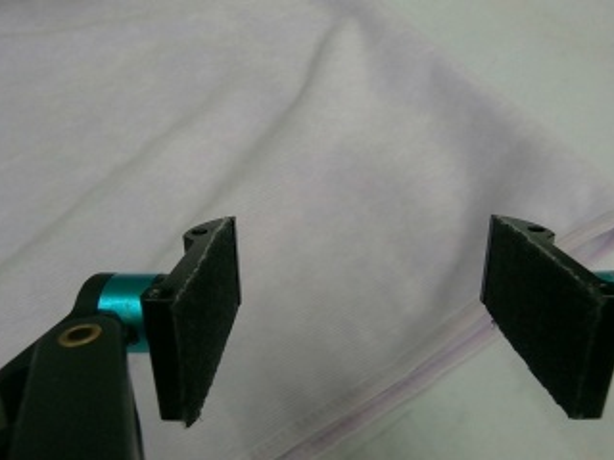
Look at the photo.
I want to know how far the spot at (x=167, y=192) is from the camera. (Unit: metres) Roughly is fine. 0.20 metres
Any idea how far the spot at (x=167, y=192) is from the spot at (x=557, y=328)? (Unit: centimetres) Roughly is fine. 17 centimetres
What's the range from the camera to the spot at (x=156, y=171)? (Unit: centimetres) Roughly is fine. 20 centimetres
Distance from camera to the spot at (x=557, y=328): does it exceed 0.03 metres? yes
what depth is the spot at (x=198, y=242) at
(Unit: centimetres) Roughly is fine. 9 centimetres
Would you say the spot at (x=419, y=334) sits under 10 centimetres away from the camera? no
